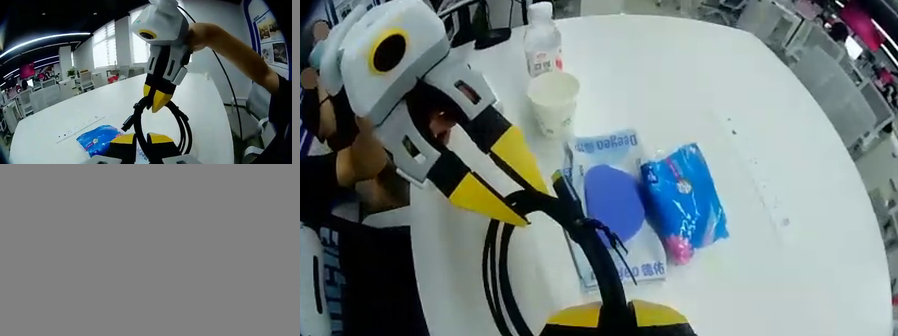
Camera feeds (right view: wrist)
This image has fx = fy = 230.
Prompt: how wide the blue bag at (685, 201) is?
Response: Best guess: 9 cm.

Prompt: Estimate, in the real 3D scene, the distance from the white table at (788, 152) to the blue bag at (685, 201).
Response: Straight line: 35 cm.

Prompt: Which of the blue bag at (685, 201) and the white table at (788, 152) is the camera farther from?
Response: The white table is farther.

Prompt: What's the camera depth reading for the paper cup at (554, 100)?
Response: Roughly 26 cm.

